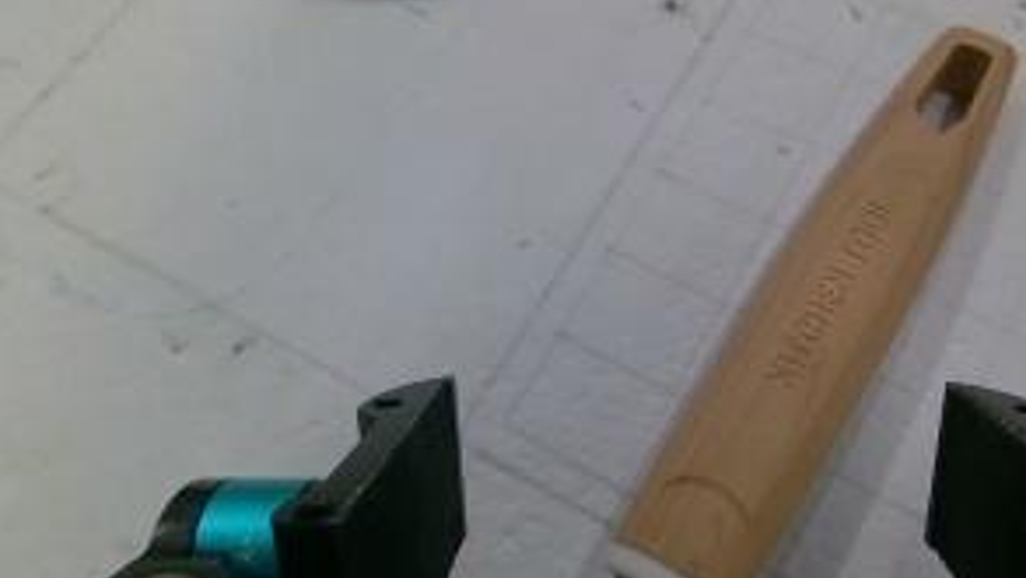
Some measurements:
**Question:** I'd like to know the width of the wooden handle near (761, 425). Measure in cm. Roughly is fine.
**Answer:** Approximately 2 centimetres.

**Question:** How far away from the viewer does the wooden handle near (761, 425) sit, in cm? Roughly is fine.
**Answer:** It's about 11 centimetres away.

